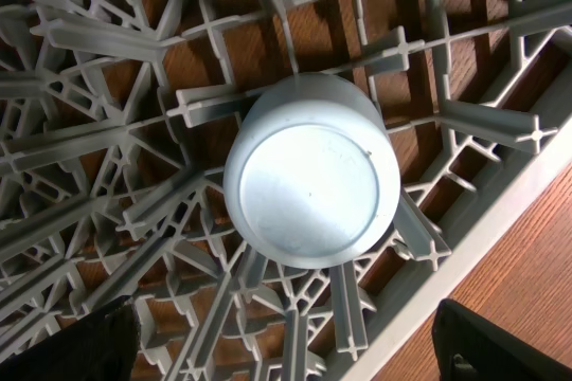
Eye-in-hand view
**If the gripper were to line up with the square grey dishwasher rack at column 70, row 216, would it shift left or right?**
left

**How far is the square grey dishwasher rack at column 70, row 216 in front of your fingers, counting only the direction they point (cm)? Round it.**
11 centimetres

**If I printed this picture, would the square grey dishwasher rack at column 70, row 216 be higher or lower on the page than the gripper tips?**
higher

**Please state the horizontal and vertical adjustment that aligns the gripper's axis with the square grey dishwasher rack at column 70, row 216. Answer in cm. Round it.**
left 13 centimetres and down 3 centimetres

